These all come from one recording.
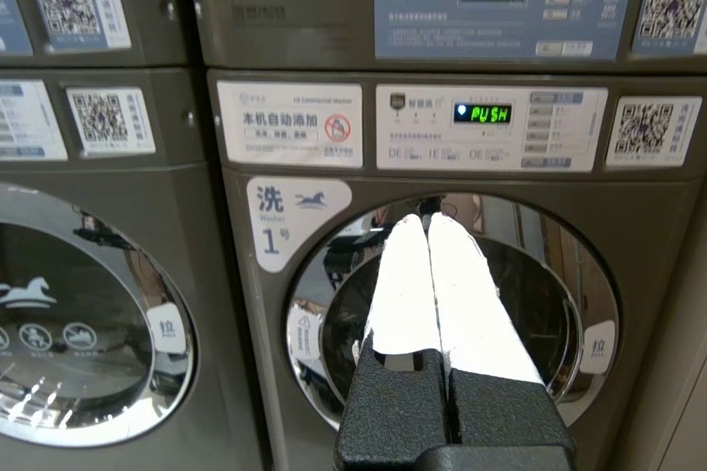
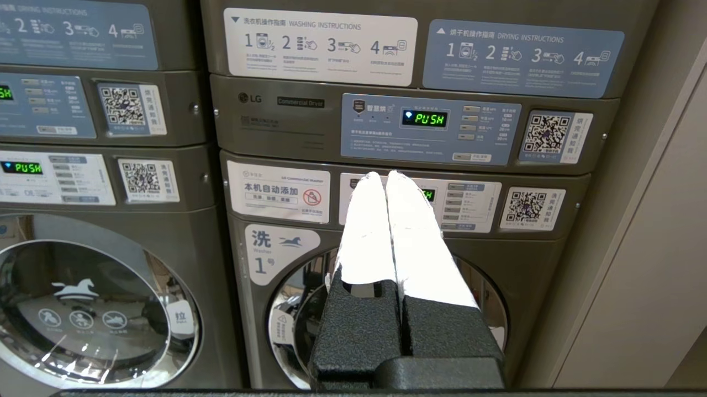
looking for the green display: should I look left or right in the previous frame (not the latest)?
right
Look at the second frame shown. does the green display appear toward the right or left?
left
